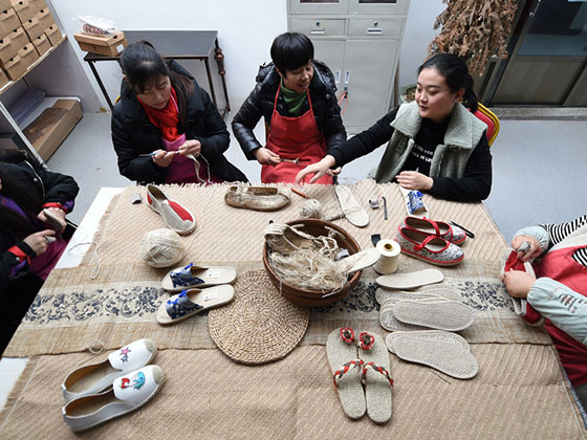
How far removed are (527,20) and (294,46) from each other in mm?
2954

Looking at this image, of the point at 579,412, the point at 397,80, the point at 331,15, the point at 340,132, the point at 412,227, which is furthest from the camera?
the point at 397,80

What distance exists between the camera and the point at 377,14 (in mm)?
2773

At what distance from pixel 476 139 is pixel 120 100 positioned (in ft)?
5.66

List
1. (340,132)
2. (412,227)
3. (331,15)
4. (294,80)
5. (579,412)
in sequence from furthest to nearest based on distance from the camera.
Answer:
1. (331,15)
2. (340,132)
3. (294,80)
4. (412,227)
5. (579,412)

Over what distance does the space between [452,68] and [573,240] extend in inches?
31.1

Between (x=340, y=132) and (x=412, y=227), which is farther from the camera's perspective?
(x=340, y=132)

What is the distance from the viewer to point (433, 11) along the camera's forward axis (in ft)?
10.3

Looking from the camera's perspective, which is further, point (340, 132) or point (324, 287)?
point (340, 132)

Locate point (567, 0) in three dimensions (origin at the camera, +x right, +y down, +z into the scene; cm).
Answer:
(263, -211, 310)

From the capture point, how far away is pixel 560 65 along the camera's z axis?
11.6 ft

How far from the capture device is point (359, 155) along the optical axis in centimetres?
177

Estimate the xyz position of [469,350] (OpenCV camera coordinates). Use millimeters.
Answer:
(523, 386, 999)

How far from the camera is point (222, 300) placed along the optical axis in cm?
113

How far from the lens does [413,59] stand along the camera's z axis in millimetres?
3465

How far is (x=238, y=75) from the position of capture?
365 cm

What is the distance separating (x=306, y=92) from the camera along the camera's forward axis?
1828mm

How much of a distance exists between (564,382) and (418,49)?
335 centimetres

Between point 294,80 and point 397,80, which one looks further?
point 397,80

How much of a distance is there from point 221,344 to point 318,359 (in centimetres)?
29

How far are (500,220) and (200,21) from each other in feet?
10.5

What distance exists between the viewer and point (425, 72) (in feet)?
4.58

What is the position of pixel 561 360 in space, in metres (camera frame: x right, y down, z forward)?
(0.85, 0.44, 1.05)
